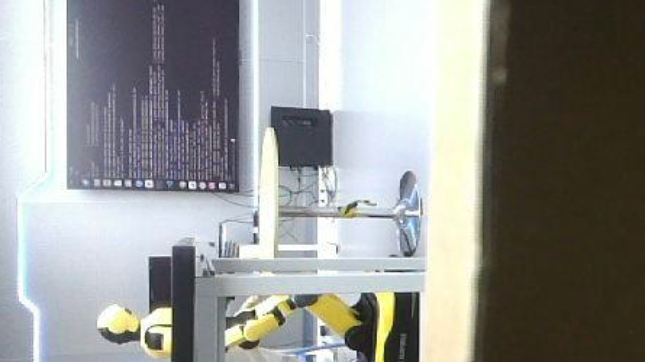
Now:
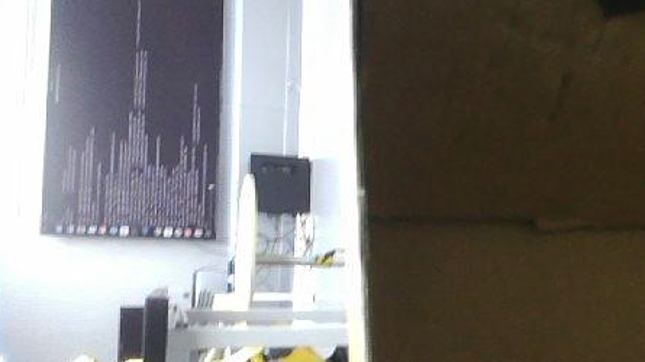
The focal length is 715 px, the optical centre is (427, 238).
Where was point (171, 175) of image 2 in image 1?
[193, 129]
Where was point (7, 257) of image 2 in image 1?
[37, 211]
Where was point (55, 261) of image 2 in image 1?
[84, 215]
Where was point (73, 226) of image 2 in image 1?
[99, 180]
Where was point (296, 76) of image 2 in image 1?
[314, 25]
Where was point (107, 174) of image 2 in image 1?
[130, 129]
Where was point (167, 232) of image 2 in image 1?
[191, 185]
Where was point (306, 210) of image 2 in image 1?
[328, 163]
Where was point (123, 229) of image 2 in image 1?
[148, 182]
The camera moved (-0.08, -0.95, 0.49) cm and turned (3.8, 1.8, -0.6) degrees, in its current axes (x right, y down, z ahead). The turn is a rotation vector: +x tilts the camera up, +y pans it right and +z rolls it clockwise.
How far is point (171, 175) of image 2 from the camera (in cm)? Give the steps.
In image 1: (193, 129)
Lens distortion: small
Without the rotation = (193, 129) rotated by (-3.8, -1.8, 0.6) degrees = (171, 174)
Parallax in y = 174 − 175 = -1 px, too small to triangulate
Depth ≈ 326.6 cm
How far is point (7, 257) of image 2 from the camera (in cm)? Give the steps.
In image 1: (37, 211)
Lens distortion: small
Without the rotation = (37, 211) rotated by (-3.8, -1.8, 0.6) degrees = (8, 254)
Parallax in y = 254 − 257 = -3 px, too small to triangulate
Depth ≈ 302.0 cm
